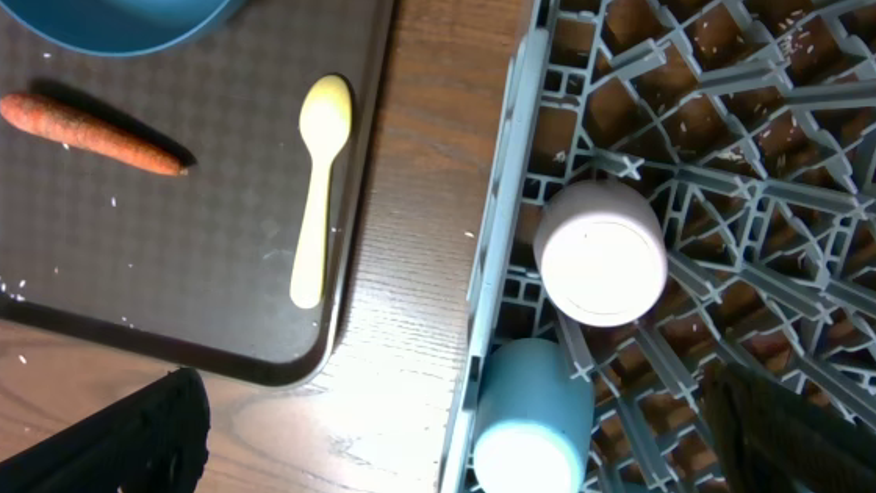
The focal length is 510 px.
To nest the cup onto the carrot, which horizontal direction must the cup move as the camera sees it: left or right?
left
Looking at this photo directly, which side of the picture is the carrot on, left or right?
left
